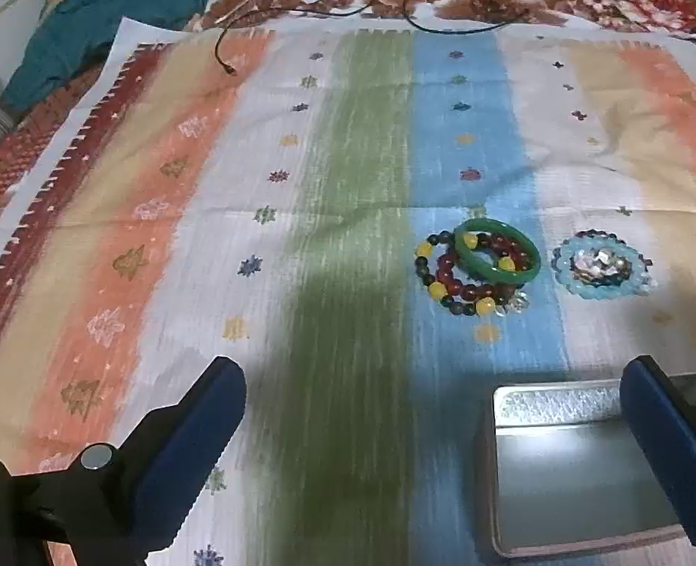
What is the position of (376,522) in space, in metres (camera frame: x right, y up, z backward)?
(0.011, -0.142, -0.248)

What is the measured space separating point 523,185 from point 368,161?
0.504 ft

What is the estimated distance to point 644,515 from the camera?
0.719 ft

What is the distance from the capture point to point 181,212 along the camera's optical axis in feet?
1.41

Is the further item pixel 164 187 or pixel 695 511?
pixel 164 187

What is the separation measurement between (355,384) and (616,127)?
40.4 centimetres

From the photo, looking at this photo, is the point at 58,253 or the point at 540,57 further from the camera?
the point at 540,57

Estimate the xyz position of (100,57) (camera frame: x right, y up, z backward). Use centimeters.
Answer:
(-45.6, 37.0, -65.7)

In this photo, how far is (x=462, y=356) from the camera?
31.3 centimetres

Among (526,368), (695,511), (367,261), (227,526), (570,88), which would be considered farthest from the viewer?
(570,88)

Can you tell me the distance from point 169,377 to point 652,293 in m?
0.38

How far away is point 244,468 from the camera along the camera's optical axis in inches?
10.93

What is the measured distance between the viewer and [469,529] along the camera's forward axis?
0.24 metres

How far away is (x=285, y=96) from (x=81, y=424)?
426 mm

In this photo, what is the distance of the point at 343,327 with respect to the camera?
0.34 meters

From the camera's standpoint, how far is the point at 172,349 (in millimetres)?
340

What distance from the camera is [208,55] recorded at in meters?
0.62

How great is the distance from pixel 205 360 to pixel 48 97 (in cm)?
63.3

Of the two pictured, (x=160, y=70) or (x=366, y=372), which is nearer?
(x=366, y=372)

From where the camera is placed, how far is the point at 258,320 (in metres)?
0.34

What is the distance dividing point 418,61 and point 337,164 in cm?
22.5

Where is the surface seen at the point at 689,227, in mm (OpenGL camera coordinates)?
(315, 46, -341)

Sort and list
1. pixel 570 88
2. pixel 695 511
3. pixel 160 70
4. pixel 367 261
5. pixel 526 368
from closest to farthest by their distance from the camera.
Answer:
pixel 695 511
pixel 526 368
pixel 367 261
pixel 570 88
pixel 160 70
